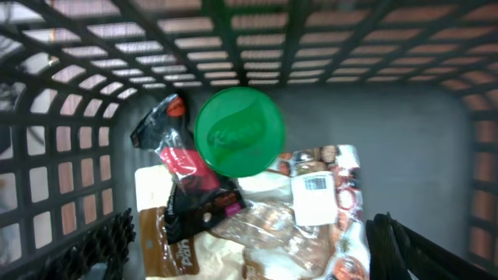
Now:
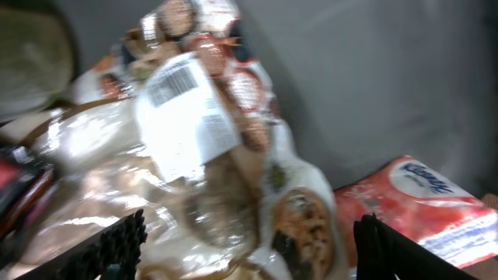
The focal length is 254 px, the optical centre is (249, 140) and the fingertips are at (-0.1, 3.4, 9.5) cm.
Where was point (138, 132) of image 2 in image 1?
[290, 195]
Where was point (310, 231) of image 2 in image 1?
[350, 279]
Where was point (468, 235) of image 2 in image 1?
out of view
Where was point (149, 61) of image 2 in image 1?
[308, 166]
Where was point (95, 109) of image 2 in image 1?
[271, 173]
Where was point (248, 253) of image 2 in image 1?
[313, 277]
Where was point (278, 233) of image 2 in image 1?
[332, 274]
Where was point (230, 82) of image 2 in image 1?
[340, 192]
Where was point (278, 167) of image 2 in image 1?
[346, 241]
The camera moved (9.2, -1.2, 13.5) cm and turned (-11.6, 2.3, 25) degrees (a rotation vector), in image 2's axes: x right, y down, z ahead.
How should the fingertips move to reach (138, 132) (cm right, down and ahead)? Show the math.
Same point in image 1: (290, 195)
Lens distortion: small
Without the rotation = (290, 195) rotated by (11.6, -2.3, -25) degrees = (287, 124)
Shift in x = 287 - 138 = 149 px
Pixels from centre = 287 - 249 = 38 px
Depth = (focal length * move right - pixels from centre * move ahead) / shift = (254 * 9.2 - 38 * 13.5) / 149 = (2336.8 - 513) / 149 = 1823.8 / 149 = 12.2 cm
Right of the camera = (x - centre x) * depth / focal length = (138 - 249) * 12.2 / 254 = -5.3 cm
Down from the camera = (y - centre y) * depth / focal length = (132 - 140) * 12.2 / 254 = -0.4 cm
From the fingertips = (right, down, depth) - fingertips = (-5.3, -0.4, 12.2) - (-0.1, 3.4, 9.5) = (-5.2, -3.8, 2.7) cm
If I closed now, would that point be between the fingertips? no
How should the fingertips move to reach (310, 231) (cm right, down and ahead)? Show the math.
Same point in image 1: (350, 279)
Lens distortion: small
Without the rotation = (350, 279) rotated by (11.6, -2.3, -25) degrees = (367, 170)
Shift in y = 170 - 231 = -61 px
Pixels from centre = 170 - 140 = 30 px
Depth = (focal length * move down - pixels from centre * move ahead) / shift = (254 * (-1.2) - 30 * 13.5) / (-61) = (-304.8 - 405) / (-61) = -709.8 / (-61) = 11.6 cm
Right of the camera = (x - centre x) * depth / focal length = (310 - 249) * 11.6 / 254 = 2.8 cm
Down from the camera = (y - centre y) * depth / focal length = (231 - 140) * 11.6 / 254 = 4.2 cm
From the fingertips = (right, down, depth) - fingertips = (2.8, 4.2, 11.6) - (-0.1, 3.4, 9.5) = (2.9, 0.8, 2.1) cm
If I closed now, would that point be between the fingertips? no
